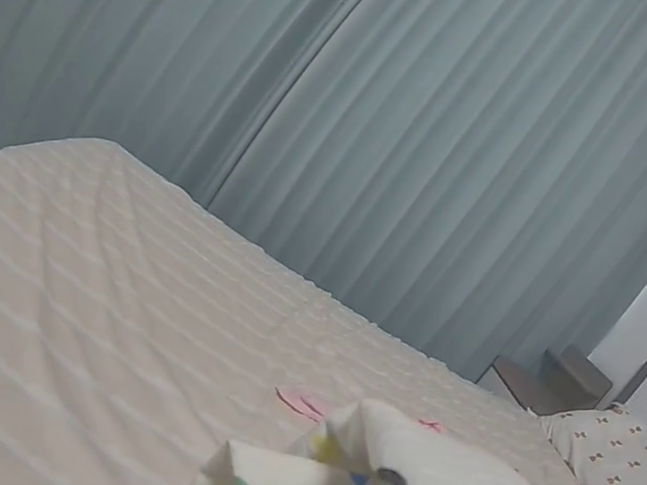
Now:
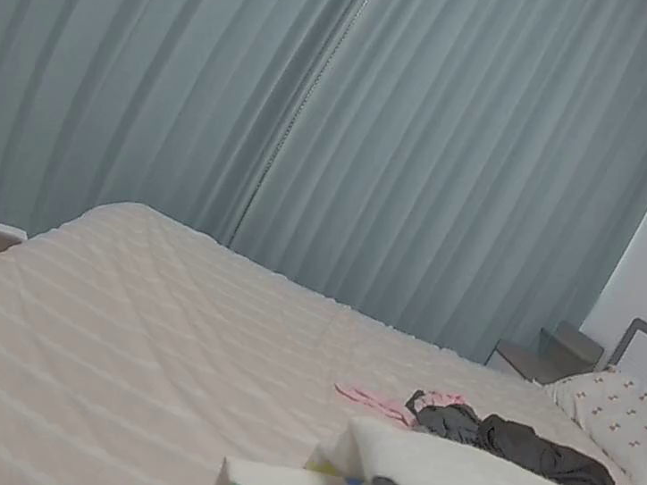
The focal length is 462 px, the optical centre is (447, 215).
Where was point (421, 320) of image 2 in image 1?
[413, 320]
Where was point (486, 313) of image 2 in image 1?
[487, 324]
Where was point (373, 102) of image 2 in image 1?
[393, 68]
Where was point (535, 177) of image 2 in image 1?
[564, 180]
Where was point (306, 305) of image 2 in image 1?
[276, 284]
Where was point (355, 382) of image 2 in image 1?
[305, 387]
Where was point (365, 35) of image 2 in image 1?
out of view
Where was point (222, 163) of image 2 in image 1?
[215, 113]
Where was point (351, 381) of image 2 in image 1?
[300, 385]
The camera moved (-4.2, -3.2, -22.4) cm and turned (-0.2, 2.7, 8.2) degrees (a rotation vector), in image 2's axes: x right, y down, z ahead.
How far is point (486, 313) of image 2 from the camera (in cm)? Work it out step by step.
Match in image 1: (487, 324)
Lens distortion: small
With the camera's turn undone = (487, 324) rotated by (0.2, -2.7, -8.2) degrees = (480, 317)
Parallax in x = 480 - 486 = -6 px, too small to triangulate
Estimated depth ≈ 206.0 cm
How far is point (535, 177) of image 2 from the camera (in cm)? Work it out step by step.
Match in image 1: (564, 180)
Lens distortion: small
With the camera's turn undone = (564, 180) rotated by (0.2, -2.7, -8.2) degrees = (535, 164)
Parallax in y = 164 - 177 = -13 px
Pixels from centre = 164 - 215 = -51 px
Depth = (focal length * move down - pixels from centre * move ahead) / parallax = (462 * (-3.2) - (-51) * (-22.4)) / (-13) = (-1478.4 - 1142.4) / (-13) = -2620.8 / (-13) = 201.6 cm
